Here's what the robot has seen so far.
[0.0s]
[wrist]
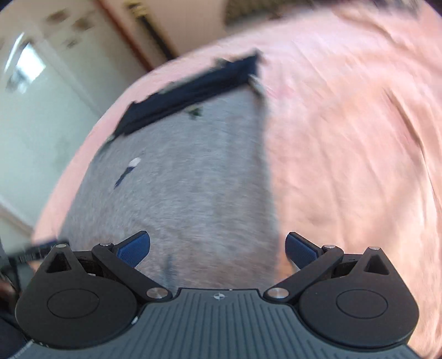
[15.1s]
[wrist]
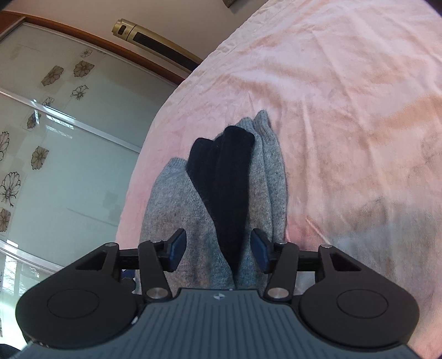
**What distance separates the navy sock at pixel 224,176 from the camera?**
17.2 cm or so.

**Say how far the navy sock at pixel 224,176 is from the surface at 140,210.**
Just about 38.8 cm.

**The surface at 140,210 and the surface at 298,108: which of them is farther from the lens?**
The surface at 140,210, I'd say.

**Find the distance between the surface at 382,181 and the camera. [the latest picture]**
Estimated at 9.2 cm.

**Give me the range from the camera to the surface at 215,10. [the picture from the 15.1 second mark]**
Roughly 91.0 cm from the viewpoint.

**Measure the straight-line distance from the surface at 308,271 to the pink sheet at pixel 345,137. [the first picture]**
~16.1 cm

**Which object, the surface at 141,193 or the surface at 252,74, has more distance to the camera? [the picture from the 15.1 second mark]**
Probably the surface at 141,193.

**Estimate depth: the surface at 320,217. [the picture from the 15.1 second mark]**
Depth: 12.4 cm.

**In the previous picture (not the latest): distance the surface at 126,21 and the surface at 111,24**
Roughly 13.5 cm.

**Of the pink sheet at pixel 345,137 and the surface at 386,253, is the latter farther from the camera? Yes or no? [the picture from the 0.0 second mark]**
No

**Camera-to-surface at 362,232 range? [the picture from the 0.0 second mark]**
The camera is 12.3 cm from the surface at 362,232.

